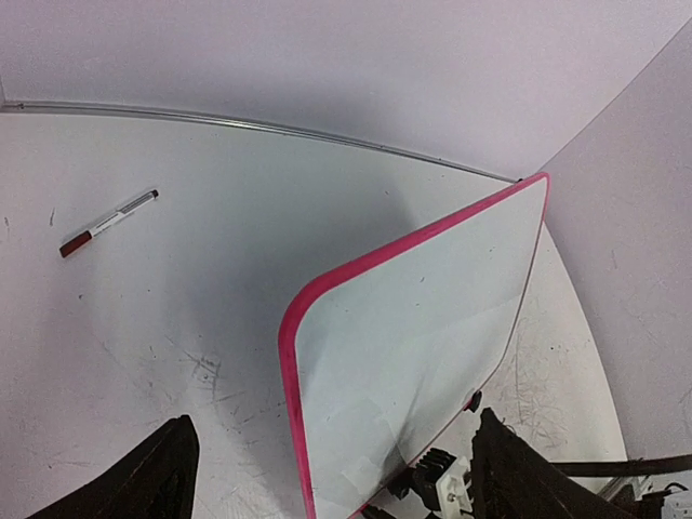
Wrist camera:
The real-world distance between the marker pen @ <108, 222> and the whiteboard @ <433, 314> is approximately 14in.
Comparing the surface at <424, 255> and the whiteboard @ <433, 314>, the smaller distance from the camera belongs to the surface at <424, 255>.
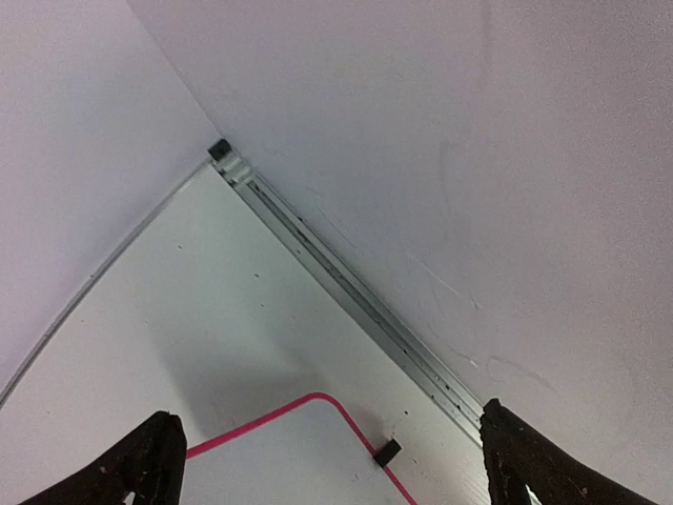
The real-world distance between the surface at <340, 61> and the whiteboard @ <305, 463> is approximately 14in.
Comparing the surface at <340, 61> and the whiteboard @ <305, 463>, the smaller distance from the camera belongs to the surface at <340, 61>.
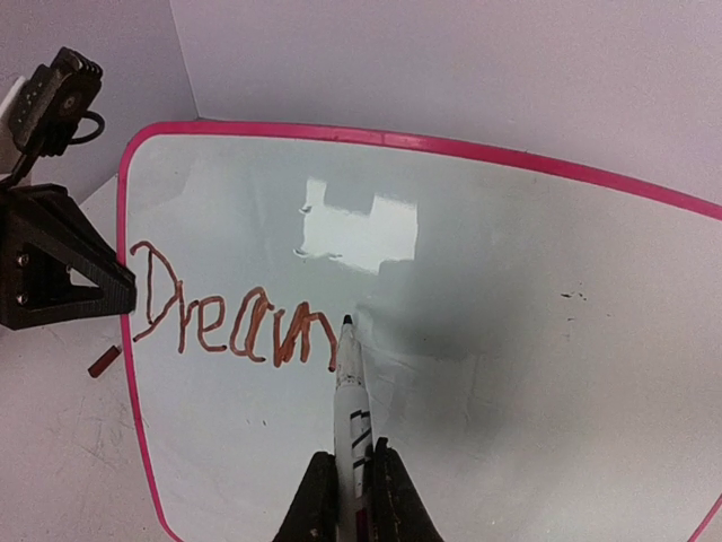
The real-world distance between the thin white marker pen @ <350, 383> and the surface at <378, 37> is approximately 21in.
Comparing the surface at <625, 252> and the surface at <440, 421>, the smaller distance from the camera belongs to the surface at <625, 252>.
